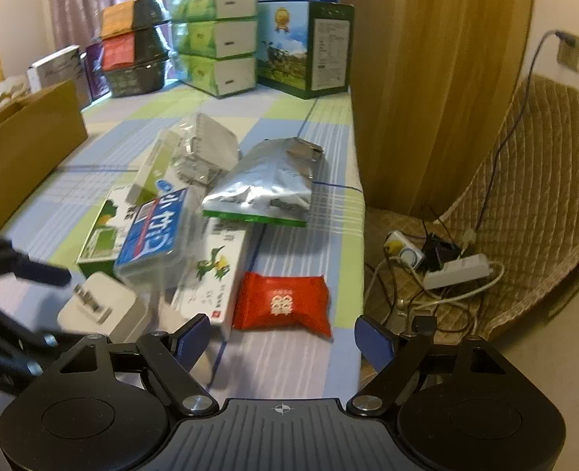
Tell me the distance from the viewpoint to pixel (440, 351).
Close to 3.0 in.
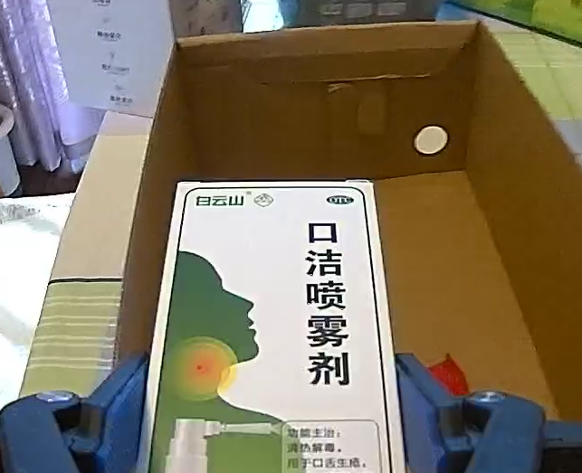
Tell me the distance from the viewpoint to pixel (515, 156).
Close to 15.5 in.
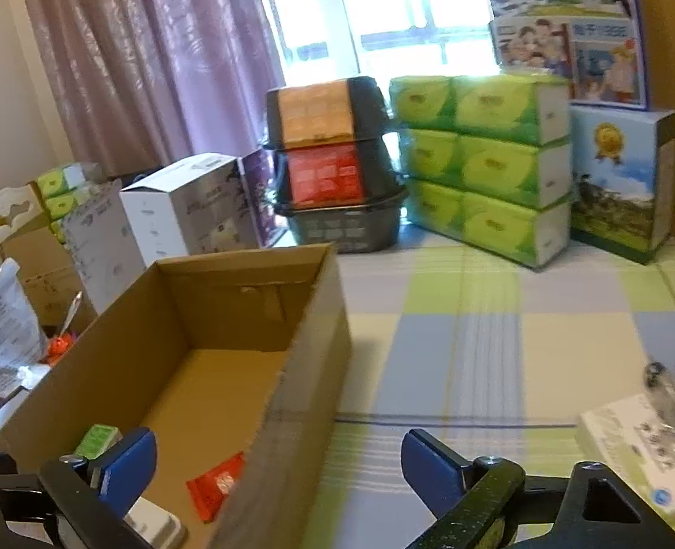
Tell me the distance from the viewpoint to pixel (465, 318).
Close to 20.8 in.
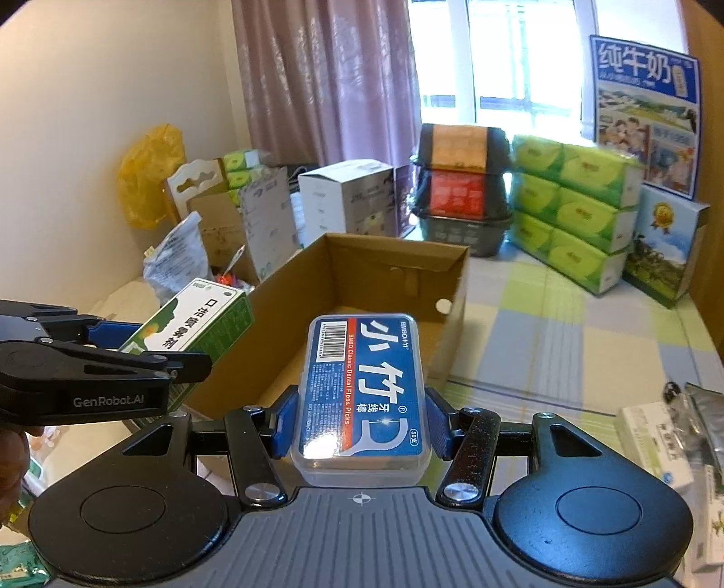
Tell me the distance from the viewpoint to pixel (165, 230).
Close to 56.3 in.
